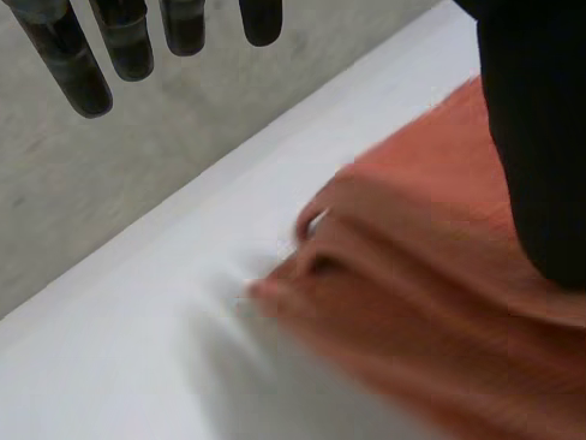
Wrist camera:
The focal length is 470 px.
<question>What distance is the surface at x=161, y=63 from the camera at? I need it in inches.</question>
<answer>23.2 in.</answer>
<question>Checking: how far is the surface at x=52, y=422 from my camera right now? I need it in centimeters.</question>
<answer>25.6 cm.</answer>
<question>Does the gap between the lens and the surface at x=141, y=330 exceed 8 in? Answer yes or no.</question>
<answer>Yes.</answer>
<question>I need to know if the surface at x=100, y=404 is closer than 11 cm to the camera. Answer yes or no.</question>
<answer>No.</answer>
